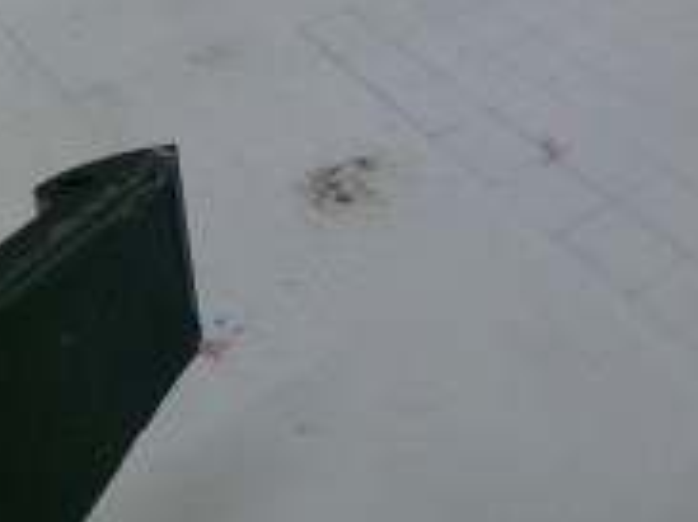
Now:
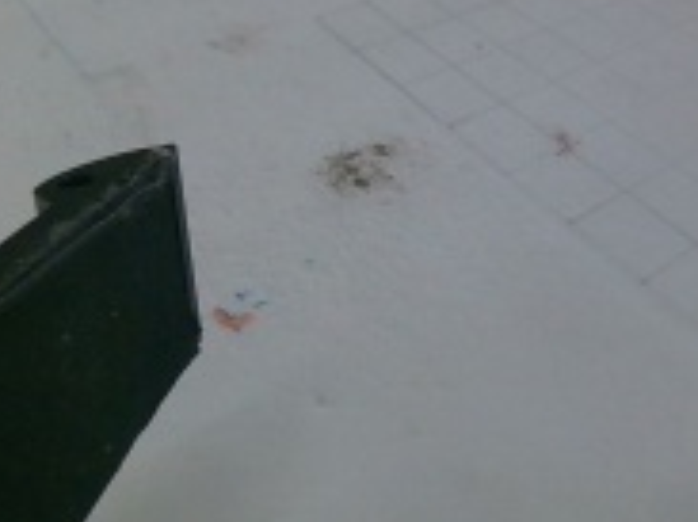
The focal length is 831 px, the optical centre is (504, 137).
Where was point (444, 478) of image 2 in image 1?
[427, 508]
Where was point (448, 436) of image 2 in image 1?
[431, 463]
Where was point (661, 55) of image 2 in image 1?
[651, 55]
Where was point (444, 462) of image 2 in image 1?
[427, 491]
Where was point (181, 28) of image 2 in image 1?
[161, 42]
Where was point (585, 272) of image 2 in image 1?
[572, 286]
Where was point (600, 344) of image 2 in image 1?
[588, 362]
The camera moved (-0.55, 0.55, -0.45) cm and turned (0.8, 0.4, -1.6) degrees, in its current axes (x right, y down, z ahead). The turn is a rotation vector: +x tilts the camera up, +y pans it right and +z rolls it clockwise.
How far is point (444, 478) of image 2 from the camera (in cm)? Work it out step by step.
Same point in image 1: (427, 508)
Lens distortion: small
Corrected for the turn = (427, 508) rotated by (-0.8, -0.4, 1.6) degrees = (410, 520)
Parallax in y = 520 - 478 = 42 px
Pixels from centre = 520 - 137 = 383 px
Depth = (focal length * move down - pixels from centre * move ahead) / parallax = (831 * 0.55 - 383 * (-0.45)) / 42 = (457.05 - (-172.35)) / 42 = 629.4 / 42 = 15.0 cm
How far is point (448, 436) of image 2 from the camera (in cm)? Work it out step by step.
Same point in image 1: (431, 463)
Lens distortion: small
Corrected for the turn = (431, 463) rotated by (-0.8, -0.4, 1.6) degrees = (415, 474)
Parallax in y = 474 - 436 = 38 px
Pixels from centre = 474 - 137 = 337 px
Depth = (focal length * move down - pixels from centre * move ahead) / parallax = (831 * 0.55 - 337 * (-0.45)) / 38 = (457.05 - (-151.65)) / 38 = 608.7 / 38 = 16.0 cm
